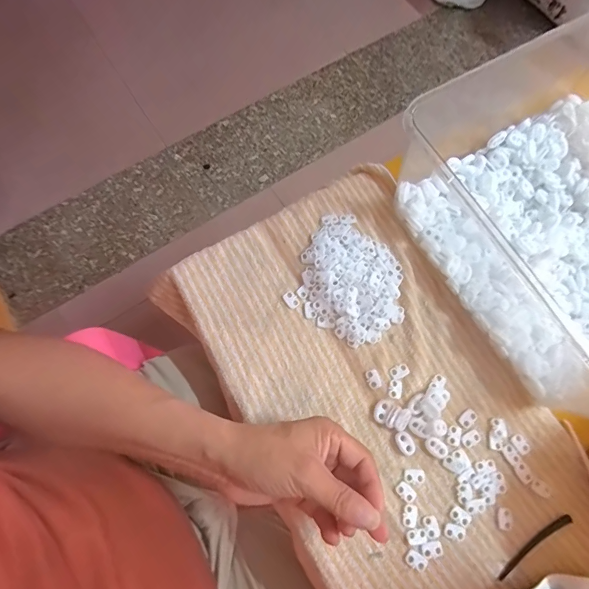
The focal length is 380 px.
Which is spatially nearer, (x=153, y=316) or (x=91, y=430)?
(x=91, y=430)

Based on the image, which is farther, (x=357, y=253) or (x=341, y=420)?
(x=357, y=253)

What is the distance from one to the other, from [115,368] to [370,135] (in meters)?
0.926

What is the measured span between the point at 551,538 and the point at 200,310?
391mm

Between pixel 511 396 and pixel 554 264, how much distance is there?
0.145 metres

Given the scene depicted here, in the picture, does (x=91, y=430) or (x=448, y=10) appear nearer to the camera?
(x=91, y=430)

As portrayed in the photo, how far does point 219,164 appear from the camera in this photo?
1.021 metres

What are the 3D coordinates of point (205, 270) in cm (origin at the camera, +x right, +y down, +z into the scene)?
(-9.5, -2.6, 40.9)

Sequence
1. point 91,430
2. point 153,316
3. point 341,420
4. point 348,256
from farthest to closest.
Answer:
1. point 153,316
2. point 348,256
3. point 341,420
4. point 91,430

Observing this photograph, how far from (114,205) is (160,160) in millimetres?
170

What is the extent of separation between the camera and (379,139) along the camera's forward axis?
101.4 cm

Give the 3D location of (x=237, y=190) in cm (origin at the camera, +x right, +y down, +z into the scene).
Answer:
(-14.9, -27.3, 100.5)

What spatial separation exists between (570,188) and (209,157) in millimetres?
842

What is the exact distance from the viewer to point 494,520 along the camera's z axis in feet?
1.147

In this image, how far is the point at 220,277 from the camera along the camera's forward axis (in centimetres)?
40.8

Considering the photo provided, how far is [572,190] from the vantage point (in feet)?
1.392

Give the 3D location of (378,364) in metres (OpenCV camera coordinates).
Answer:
(0.085, 0.070, 0.386)

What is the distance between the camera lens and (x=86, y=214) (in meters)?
0.951

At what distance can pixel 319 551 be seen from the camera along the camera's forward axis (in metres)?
0.336

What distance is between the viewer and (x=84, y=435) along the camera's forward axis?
12.33 inches

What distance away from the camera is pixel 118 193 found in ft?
3.177

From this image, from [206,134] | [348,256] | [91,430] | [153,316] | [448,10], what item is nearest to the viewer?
[91,430]

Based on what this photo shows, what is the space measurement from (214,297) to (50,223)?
75.9cm
